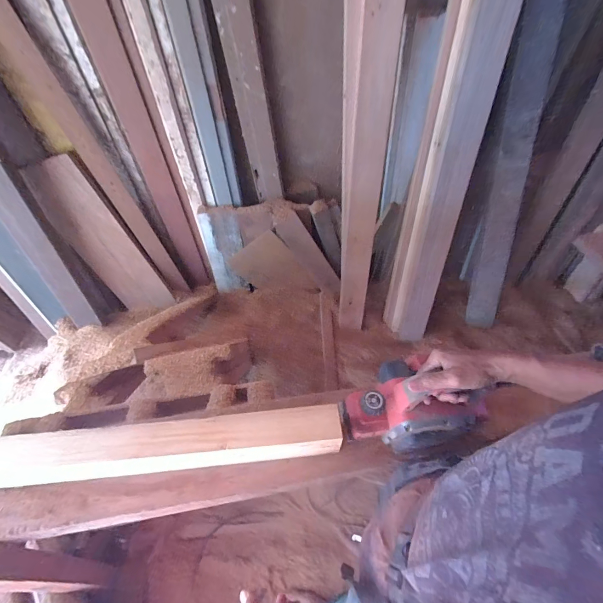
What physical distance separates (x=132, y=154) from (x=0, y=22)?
0.39m

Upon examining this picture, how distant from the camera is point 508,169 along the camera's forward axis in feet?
3.51

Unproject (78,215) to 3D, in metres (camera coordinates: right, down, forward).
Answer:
(-0.762, -0.293, 1.082)

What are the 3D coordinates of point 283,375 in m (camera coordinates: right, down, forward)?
(-0.072, 0.301, 1.293)

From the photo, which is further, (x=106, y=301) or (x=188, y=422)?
(x=106, y=301)

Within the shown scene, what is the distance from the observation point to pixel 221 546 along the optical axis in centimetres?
107.6

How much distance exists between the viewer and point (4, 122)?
0.87 meters

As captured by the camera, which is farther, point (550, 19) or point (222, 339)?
point (222, 339)

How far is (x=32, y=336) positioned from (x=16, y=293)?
37.6 centimetres

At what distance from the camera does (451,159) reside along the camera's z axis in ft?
3.33

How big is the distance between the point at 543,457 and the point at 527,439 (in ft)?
0.10

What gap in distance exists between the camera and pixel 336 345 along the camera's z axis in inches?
54.81

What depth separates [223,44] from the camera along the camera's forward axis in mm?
915

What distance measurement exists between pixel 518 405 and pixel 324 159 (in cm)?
105.4

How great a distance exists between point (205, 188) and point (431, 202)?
2.764ft

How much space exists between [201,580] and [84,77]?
1558mm

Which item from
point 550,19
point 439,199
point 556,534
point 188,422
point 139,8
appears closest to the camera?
point 556,534

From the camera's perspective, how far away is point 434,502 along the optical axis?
339mm

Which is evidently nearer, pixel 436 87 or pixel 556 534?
pixel 556 534

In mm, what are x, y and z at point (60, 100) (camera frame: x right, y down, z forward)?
(-651, -544, 857)

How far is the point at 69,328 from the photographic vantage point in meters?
1.29

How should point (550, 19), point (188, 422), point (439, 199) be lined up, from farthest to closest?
point (439, 199) > point (550, 19) > point (188, 422)

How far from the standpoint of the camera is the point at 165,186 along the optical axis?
1.17 meters
